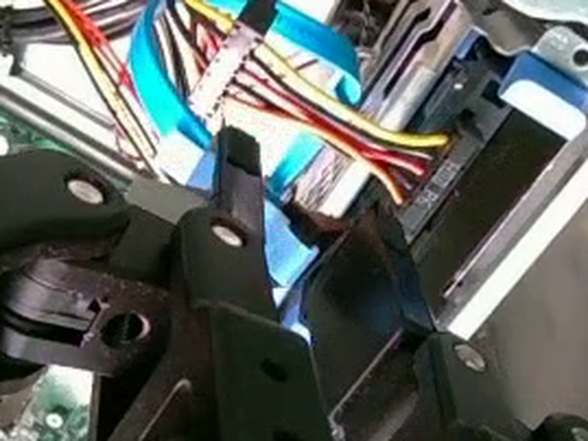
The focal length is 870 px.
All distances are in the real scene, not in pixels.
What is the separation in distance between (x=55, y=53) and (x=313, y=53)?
0.487ft

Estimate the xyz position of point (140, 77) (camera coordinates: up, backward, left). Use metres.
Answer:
(0.028, -0.170, 0.030)

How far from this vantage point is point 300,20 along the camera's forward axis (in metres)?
0.213

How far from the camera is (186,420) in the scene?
8.9 centimetres

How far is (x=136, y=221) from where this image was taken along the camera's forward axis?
117 millimetres

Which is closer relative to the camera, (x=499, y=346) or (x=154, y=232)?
(x=154, y=232)

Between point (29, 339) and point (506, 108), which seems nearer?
point (29, 339)

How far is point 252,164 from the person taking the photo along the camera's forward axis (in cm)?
14.4

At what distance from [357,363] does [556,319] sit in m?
0.179

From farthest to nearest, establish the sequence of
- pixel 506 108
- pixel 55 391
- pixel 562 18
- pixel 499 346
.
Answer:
pixel 55 391
pixel 499 346
pixel 506 108
pixel 562 18

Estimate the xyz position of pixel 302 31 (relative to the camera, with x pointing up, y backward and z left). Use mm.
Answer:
(46, -215, -2)

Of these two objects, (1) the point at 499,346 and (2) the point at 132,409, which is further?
(1) the point at 499,346

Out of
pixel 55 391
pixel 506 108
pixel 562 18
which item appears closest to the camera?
pixel 562 18

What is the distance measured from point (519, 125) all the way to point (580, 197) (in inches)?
0.79

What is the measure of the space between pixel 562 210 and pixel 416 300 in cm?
5.9

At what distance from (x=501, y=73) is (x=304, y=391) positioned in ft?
0.340

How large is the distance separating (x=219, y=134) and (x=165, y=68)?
24mm

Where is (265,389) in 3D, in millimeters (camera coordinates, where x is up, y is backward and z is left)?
(-17, -86, 3)

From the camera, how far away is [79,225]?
103mm

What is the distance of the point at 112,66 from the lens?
0.823 ft

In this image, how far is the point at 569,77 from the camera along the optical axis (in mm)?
169

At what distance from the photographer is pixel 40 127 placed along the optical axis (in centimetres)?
33.6

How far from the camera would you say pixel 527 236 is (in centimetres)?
18.5
